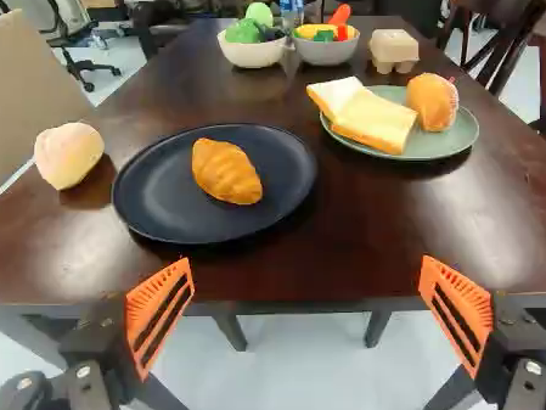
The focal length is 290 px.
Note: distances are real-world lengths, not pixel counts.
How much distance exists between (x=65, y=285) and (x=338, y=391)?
2.547 feet

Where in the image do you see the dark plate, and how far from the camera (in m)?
[147, 196], 0.377 m

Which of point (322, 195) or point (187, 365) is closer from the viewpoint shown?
point (322, 195)

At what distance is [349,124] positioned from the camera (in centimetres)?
42.9

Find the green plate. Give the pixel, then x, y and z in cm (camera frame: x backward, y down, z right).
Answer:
[440, 146], at (-41.3, -8.9, 25.5)

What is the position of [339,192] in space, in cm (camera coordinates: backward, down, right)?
(-36.2, -1.6, 8.7)

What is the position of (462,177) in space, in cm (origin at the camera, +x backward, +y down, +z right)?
(-36.5, -3.8, 25.8)

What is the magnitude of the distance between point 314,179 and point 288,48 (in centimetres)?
48.8

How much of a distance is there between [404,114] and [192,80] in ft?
1.531

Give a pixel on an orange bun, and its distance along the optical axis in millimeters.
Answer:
(433, 102), 427 millimeters

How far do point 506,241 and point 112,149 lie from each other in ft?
1.801

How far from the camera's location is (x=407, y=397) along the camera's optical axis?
0.765m

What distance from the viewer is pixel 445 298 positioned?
0.140m

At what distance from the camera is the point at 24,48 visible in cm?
68.8

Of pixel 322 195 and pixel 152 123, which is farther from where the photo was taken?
pixel 152 123

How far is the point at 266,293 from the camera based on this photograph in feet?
0.880

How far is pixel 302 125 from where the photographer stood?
0.495 meters

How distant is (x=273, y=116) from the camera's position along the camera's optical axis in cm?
52.5

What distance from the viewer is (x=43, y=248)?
33.5 cm

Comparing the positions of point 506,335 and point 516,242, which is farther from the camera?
point 516,242
